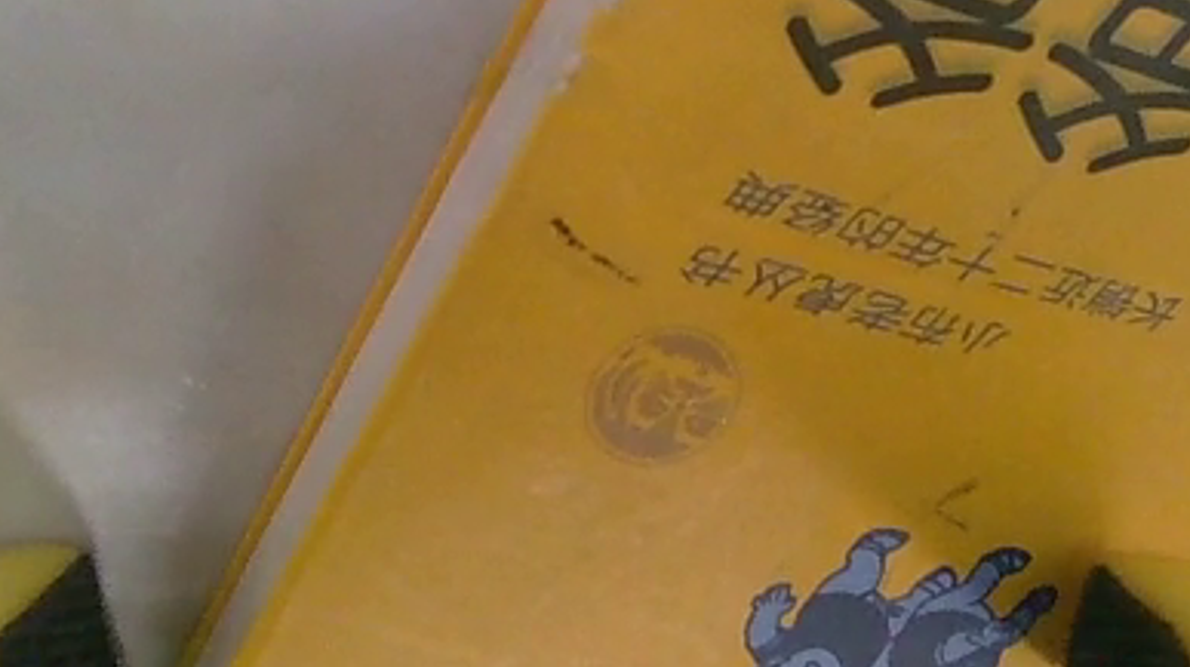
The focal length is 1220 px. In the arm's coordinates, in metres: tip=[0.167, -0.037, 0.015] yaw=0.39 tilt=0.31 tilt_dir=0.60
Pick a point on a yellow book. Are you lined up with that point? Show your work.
Yellow book: pixel (1003, 189)
Spot straight below the gripper: (595, 608)
Gap right in the image ~ 0.027 m
Gap up in the image ~ 0.036 m
Image right, in the arm's axes = (cos(yaw), sin(yaw)) = (cos(0.39), sin(0.39)) = (0.925, 0.380)
Image up, in the arm's axes = (-sin(yaw), cos(yaw)) = (-0.380, 0.925)
Move = gap right * image right + gap up * image up = 0.027 * (0.925, 0.380) + 0.036 * (-0.380, 0.925) = (0.011, 0.044) m
Goal = tip + move = (0.167, -0.037) + (0.011, 0.044) = (0.178, 0.007) m
Distance to move = sqrt(0.011**2 + 0.044**2) = 0.045 m
Lined up (within 0.02 m)? 0.045 >= 0.02, so no
